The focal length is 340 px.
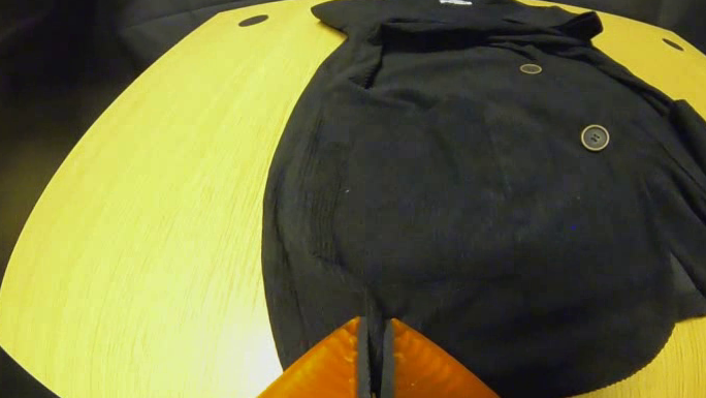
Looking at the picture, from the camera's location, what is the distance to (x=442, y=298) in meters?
0.139

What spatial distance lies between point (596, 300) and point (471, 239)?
0.246 ft

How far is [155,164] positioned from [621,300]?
12.83 inches

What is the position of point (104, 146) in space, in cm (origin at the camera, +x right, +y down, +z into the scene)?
(-25.7, -5.7, 26.1)

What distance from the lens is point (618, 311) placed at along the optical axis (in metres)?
0.113

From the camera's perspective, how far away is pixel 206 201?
0.651 ft

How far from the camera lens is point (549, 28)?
10.37 inches

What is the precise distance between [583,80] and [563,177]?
15.6 cm

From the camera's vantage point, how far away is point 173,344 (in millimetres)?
138

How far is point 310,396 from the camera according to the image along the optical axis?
83 mm

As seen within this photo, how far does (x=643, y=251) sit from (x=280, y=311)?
0.646 feet

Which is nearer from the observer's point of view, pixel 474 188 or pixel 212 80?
pixel 474 188

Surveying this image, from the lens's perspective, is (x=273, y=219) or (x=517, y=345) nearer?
(x=517, y=345)

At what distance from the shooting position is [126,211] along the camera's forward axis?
0.201 m

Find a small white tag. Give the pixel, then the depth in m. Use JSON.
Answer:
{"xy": [456, 1], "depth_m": 0.385}

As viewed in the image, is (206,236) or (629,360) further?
(206,236)

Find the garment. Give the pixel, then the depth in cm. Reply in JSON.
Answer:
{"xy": [485, 224], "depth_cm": 15.5}

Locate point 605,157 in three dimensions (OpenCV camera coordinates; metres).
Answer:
(0.169, -0.030, 0.171)

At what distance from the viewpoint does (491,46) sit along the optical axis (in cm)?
27.7
